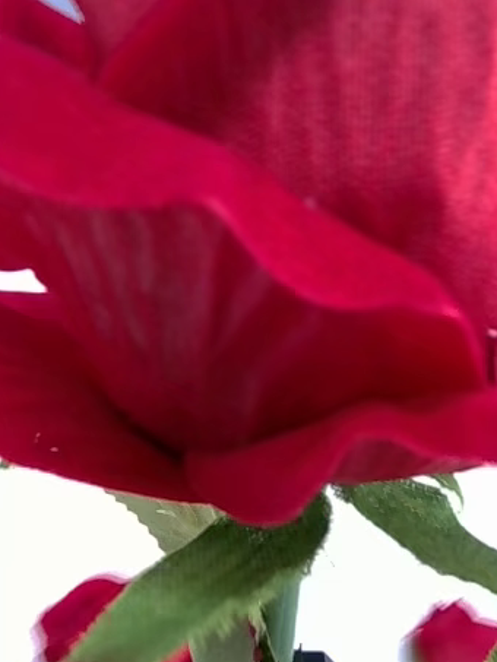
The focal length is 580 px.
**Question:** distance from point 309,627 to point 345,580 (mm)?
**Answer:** 39 millimeters or so.

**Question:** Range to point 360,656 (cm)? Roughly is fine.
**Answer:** The depth is 35 centimeters.

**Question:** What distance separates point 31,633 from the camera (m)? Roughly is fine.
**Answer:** About 0.28 meters from the camera.

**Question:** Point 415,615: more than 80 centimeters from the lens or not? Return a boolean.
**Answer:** false

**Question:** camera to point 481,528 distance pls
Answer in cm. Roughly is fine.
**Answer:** Close to 42 centimeters.

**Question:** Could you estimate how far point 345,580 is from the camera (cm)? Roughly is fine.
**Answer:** The camera is 36 centimeters from point 345,580.

